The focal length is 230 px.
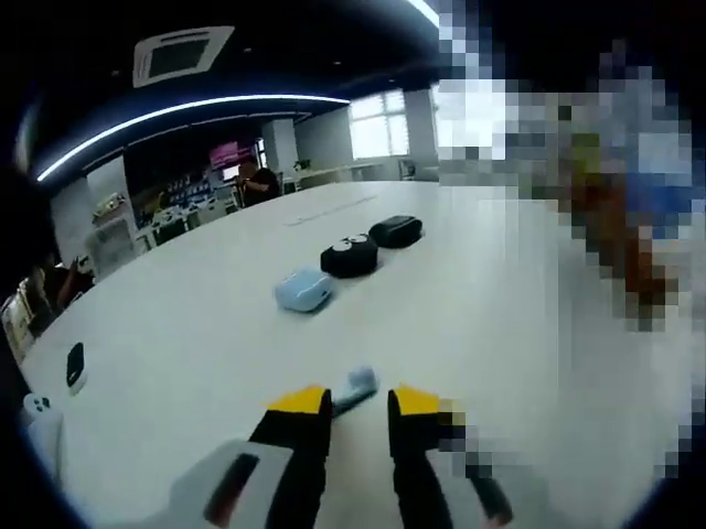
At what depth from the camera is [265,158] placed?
17.404 feet

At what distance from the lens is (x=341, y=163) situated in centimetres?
507.9

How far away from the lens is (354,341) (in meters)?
0.166

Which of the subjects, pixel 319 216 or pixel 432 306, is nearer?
pixel 432 306

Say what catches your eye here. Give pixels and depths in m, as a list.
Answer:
- pale blue earbud [355,388]: 0.126 m
- white bench [474,298]: 0.191 m

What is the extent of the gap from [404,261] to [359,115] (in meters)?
5.477

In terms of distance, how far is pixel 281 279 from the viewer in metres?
0.268

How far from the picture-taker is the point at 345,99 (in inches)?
161.34

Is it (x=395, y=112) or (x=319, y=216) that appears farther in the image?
(x=395, y=112)

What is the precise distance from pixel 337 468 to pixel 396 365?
0.076 m

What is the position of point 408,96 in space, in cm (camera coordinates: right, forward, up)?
(102.9, 356.2, 372.9)

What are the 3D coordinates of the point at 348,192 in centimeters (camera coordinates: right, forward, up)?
(-3.9, 84.1, 33.1)

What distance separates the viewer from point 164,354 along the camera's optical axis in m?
0.159

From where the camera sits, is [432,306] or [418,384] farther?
[432,306]

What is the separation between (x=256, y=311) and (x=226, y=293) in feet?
0.237

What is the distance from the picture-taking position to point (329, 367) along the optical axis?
14.6 centimetres

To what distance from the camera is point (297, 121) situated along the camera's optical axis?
5.167 m

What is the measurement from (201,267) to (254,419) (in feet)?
1.118
